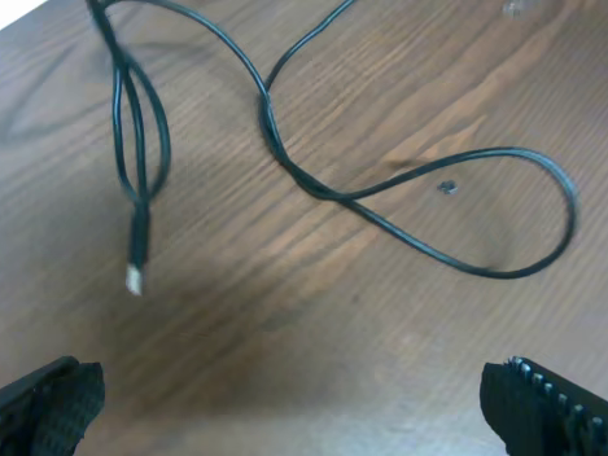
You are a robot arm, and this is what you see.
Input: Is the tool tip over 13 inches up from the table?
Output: no
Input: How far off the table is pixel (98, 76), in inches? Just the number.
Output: 0
